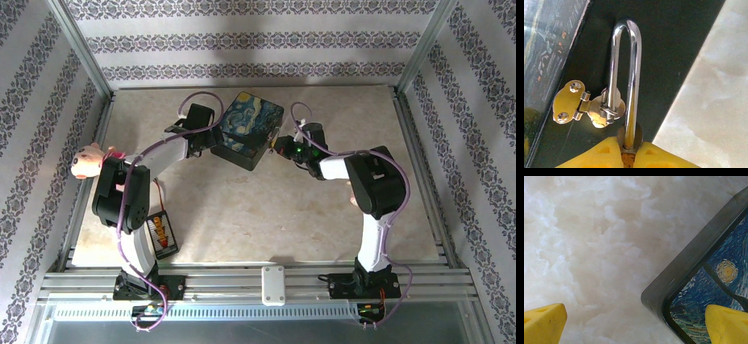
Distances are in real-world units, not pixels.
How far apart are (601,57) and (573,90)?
0.022 m

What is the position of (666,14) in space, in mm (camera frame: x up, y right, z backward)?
(39, 17, -112)

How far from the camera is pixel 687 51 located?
13.1cm

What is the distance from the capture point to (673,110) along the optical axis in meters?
0.142

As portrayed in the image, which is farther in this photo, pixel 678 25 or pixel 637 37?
pixel 678 25

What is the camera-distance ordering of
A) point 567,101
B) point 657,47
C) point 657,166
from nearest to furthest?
point 657,166, point 567,101, point 657,47

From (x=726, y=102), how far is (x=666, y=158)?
61mm

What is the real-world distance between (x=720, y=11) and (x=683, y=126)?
0.079m

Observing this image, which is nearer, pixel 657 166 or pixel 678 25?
pixel 657 166

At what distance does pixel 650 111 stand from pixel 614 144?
0.055 metres

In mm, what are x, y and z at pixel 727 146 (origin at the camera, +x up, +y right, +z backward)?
(-35, 50, -113)

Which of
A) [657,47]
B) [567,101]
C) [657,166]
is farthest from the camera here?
[657,47]

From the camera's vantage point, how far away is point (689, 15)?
0.120 meters

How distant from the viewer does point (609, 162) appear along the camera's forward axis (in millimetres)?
70

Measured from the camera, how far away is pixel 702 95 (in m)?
0.129

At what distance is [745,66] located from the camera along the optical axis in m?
0.114

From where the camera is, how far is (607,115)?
108mm

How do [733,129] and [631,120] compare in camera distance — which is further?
[733,129]

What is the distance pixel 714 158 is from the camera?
0.382 ft

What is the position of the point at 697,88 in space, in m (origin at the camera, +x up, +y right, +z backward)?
(-0.003, 0.040, -0.132)

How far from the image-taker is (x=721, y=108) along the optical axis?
0.391 ft

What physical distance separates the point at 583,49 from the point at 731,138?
93mm
